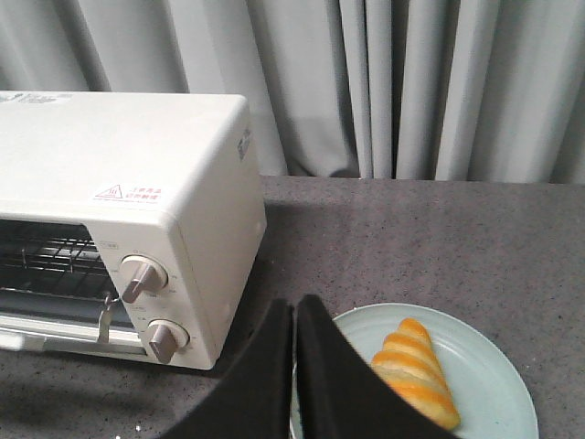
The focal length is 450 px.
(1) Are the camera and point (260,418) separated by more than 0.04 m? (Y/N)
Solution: Y
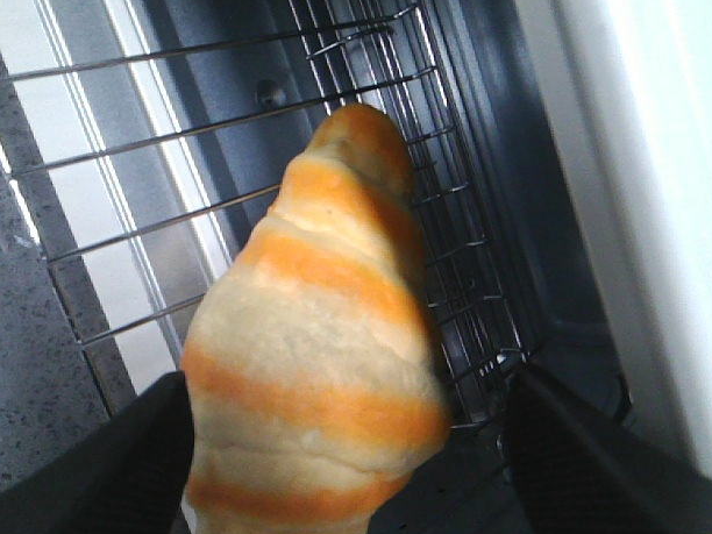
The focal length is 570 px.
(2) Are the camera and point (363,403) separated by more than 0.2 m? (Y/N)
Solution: N
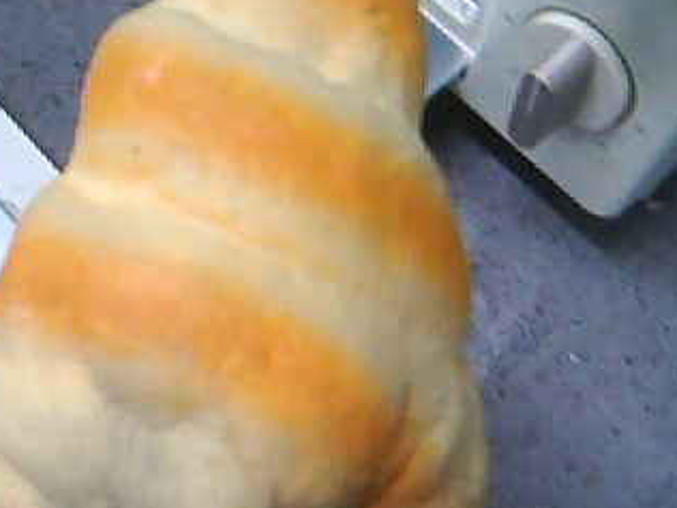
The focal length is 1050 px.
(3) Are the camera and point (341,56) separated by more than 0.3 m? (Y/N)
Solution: N
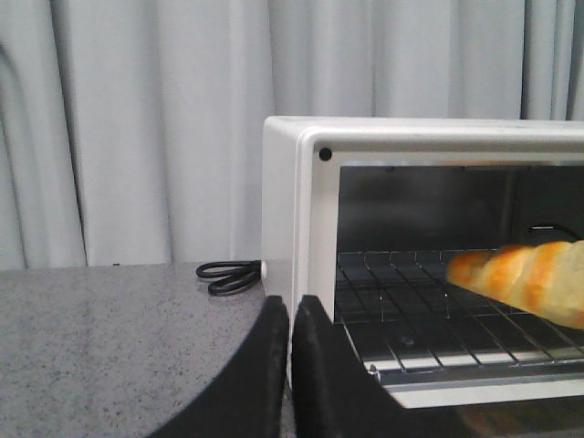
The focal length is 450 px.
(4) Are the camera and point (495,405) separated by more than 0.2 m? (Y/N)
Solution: Y
